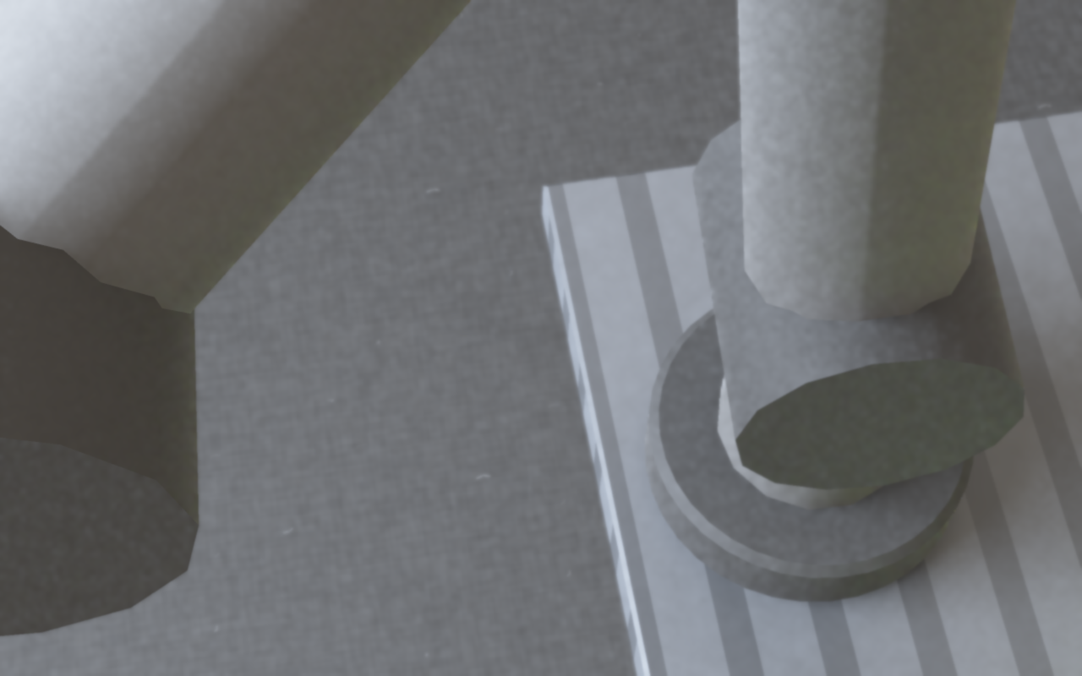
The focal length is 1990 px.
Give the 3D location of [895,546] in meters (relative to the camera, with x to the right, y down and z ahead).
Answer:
(0.145, 0.085, 0.811)

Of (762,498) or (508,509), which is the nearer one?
(762,498)

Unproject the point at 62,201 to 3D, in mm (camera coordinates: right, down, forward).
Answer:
(-90, -26, 375)

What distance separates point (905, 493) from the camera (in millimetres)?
823

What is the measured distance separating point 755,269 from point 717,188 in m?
0.052

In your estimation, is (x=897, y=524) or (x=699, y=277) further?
(x=699, y=277)

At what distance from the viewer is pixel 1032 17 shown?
1930 millimetres

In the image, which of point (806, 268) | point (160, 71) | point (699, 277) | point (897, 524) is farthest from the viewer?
point (699, 277)

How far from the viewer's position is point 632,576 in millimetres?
841

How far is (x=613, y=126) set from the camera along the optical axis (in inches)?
73.29

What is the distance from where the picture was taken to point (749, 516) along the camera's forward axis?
81.7 centimetres

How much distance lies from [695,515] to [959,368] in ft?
0.566

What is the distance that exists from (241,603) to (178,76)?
51.21 inches

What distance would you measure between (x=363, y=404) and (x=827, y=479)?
1003 mm

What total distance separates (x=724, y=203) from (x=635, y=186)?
20.7cm

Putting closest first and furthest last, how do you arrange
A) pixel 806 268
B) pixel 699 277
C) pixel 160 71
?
pixel 160 71, pixel 806 268, pixel 699 277

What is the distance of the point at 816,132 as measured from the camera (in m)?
0.583

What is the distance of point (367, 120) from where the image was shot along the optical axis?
6.104 feet

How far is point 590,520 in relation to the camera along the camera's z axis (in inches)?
65.74

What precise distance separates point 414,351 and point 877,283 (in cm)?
111.2

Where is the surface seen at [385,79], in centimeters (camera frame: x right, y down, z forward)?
(-3.1, -5.2, 39.7)

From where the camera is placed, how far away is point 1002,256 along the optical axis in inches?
36.19

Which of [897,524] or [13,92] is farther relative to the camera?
[897,524]
